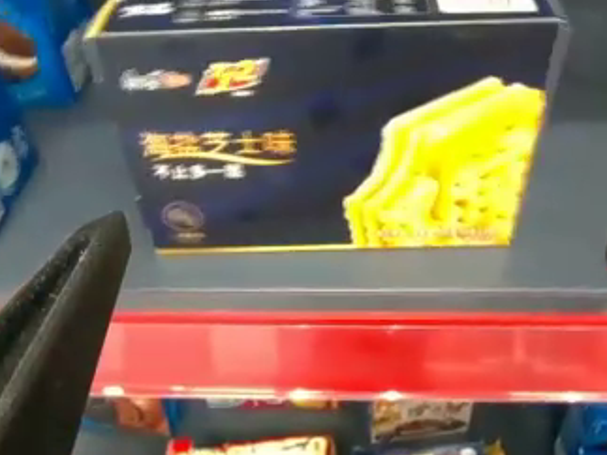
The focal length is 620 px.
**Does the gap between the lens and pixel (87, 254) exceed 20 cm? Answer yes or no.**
no

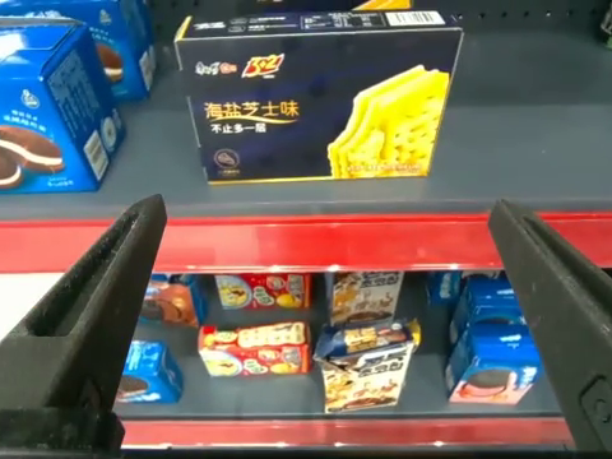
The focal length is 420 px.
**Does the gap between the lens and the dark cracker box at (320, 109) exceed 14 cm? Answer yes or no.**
yes

